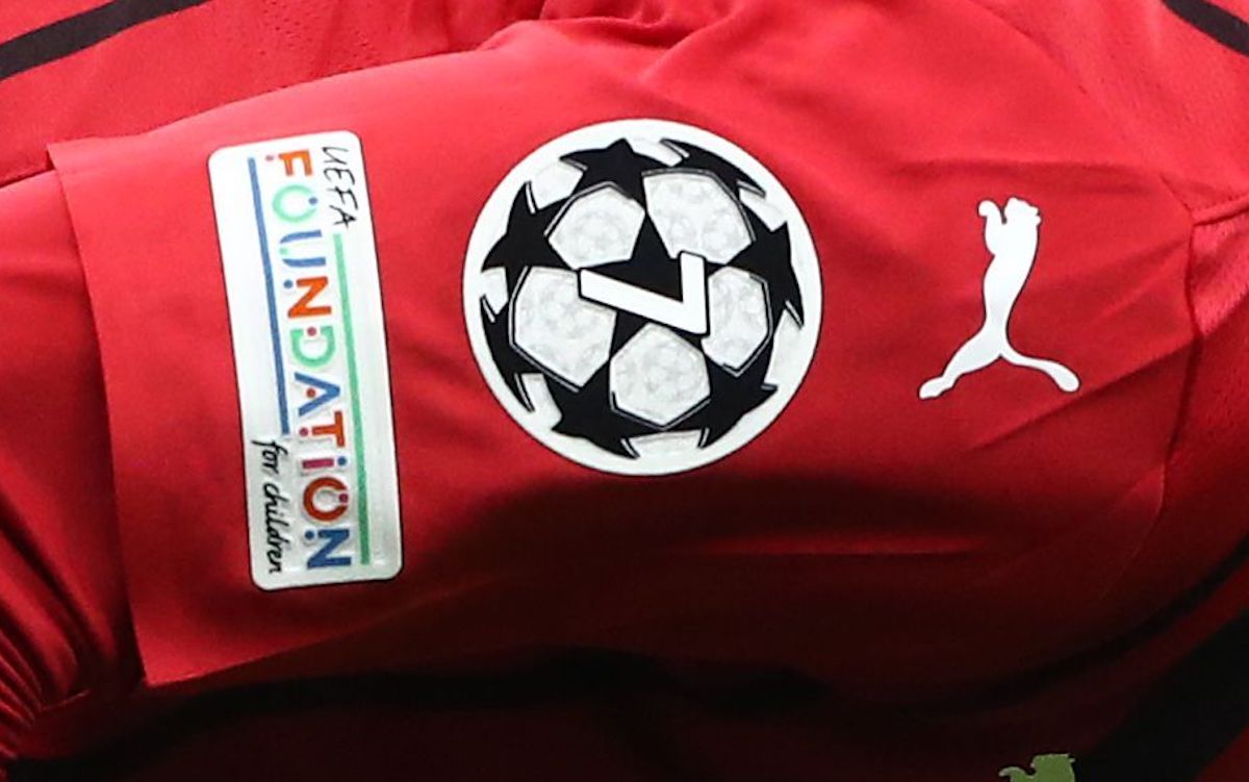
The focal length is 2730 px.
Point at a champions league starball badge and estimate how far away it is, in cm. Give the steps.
Pixel: (642, 295)
Endpoints: (492, 195), (789, 398)
Apparent size = √((789 - 492)² + (398 - 195)²) = 360 px
Real size ≈ 8.0 cm
Depth = focal length · real size / apparent size = 2730 · 8.0 / 360 = 60.7 cm
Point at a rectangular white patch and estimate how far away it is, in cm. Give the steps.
Pixel: (310, 360)
Endpoints: (287, 139), (332, 581)
Apparent size = √((332 - 287)² + (581 - 139)²) = 444 px
Real size ≈ 9.7 cm
Depth = focal length · real size / apparent size = 2730 · 9.7 / 444 = 59.6 cm
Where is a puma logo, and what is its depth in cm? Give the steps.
Pixel: (1001, 300)
Endpoints: (987, 364), (1019, 200)
Apparent size = √((1019 - 987)² + (364 - 200)²) = 167 px
Real size ≈ 3.9 cm
Depth = focal length · real size / apparent size = 2730 · 3.9 / 167 = 63.8 cm
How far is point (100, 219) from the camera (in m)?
0.59
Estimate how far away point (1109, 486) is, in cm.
64.3
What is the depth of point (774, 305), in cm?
61.0
